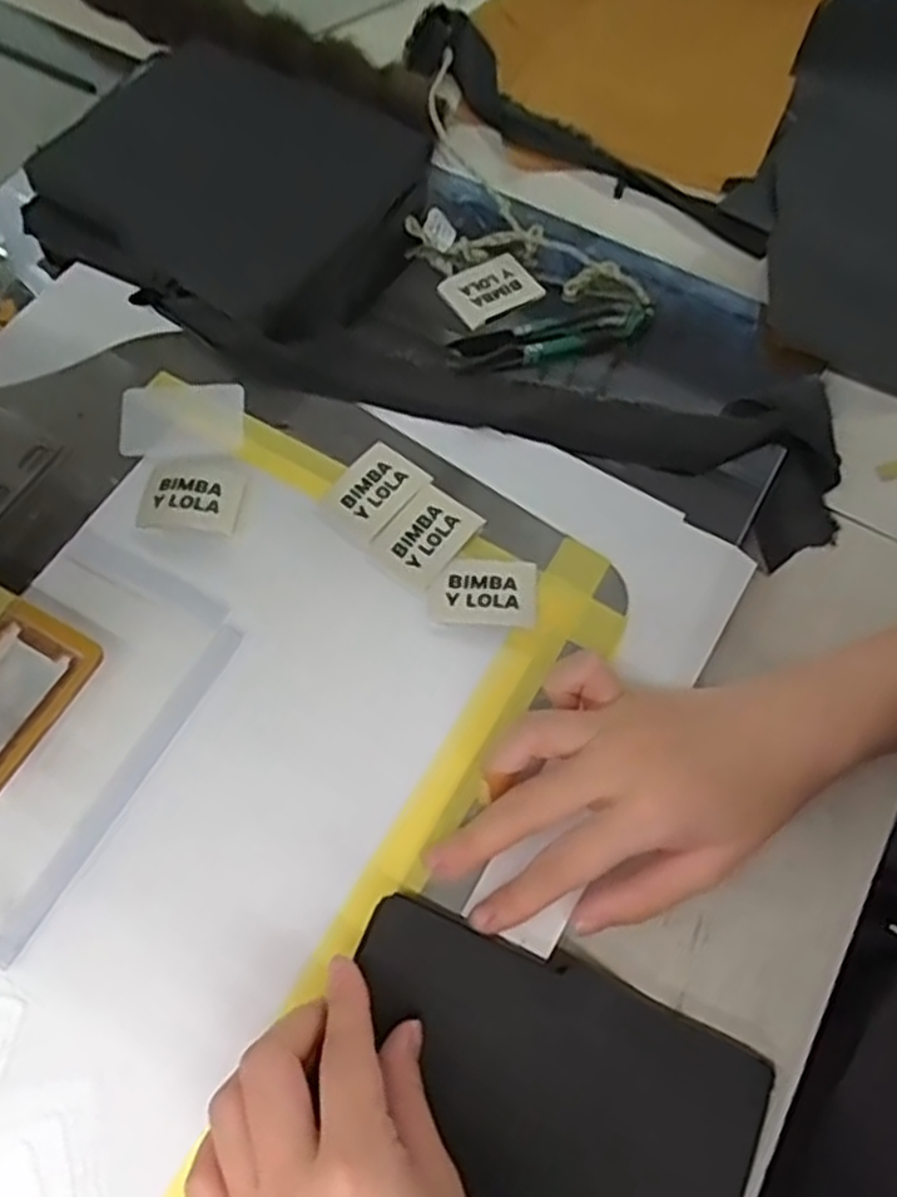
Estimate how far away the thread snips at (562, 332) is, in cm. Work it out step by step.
Edge pixels: (451, 364), (651, 316)
Physical size ≈ 10.9 cm
Size in pixels = sqrt((651 - 451)^2 + (364 - 316)^2) = 206 px
Focal length ≈ 860 px
Distance from the camera = focal length * physical size / size in pixels = 860 * 10.9 / 206 = 45.5 cm
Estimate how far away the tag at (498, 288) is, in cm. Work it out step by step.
Edge pixels: (451, 309), (527, 271)
Physical size ≈ 4.6 cm
Size in pixels = sqrt((527 - 451)^2 + (309 - 271)^2) = 85 px
Distance from the camera = focal length * physical size / size in pixels = 860 * 4.6 / 85 = 46.5 cm
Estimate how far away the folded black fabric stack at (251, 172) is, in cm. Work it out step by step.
Edge pixels: (38, 150), (405, 265)
Physical size ≈ 20.8 cm
Size in pixels = sqrt((405 - 38)^2 + (265 - 150)^2) = 385 px
Distance from the camera = focal length * physical size / size in pixels = 860 * 20.8 / 385 = 46.5 cm
